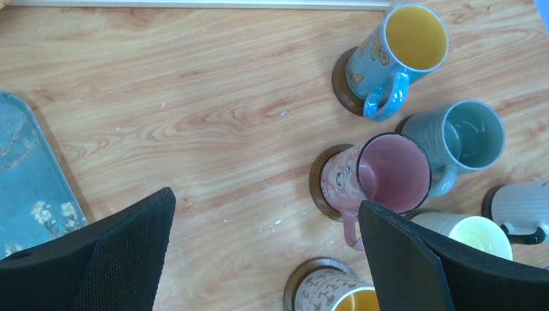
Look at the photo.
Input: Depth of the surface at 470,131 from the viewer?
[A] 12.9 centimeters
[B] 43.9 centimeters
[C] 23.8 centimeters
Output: [B]
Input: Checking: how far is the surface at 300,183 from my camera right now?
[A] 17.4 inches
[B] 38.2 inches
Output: [A]
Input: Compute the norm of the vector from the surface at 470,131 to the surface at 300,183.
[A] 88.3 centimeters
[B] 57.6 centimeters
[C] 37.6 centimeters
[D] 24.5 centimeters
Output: [D]
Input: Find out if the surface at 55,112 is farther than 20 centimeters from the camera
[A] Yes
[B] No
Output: [A]
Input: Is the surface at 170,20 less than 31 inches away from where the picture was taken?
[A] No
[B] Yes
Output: [B]
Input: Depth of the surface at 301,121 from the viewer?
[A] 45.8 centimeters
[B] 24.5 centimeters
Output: [A]
